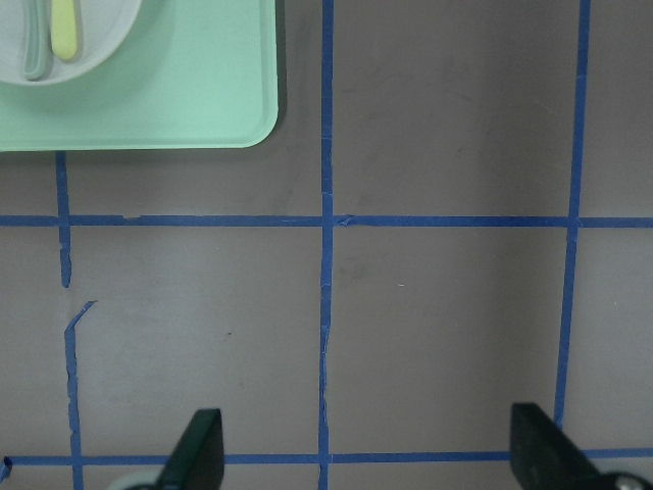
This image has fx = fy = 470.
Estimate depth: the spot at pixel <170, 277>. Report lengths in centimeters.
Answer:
44.9 centimeters
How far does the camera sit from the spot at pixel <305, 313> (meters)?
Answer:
0.459 meters
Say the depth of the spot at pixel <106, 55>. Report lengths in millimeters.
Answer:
411 millimeters
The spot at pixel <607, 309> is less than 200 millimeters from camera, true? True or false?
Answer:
false
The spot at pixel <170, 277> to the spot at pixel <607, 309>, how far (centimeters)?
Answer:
42.9 centimeters
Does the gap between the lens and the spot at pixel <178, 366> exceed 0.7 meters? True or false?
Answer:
false
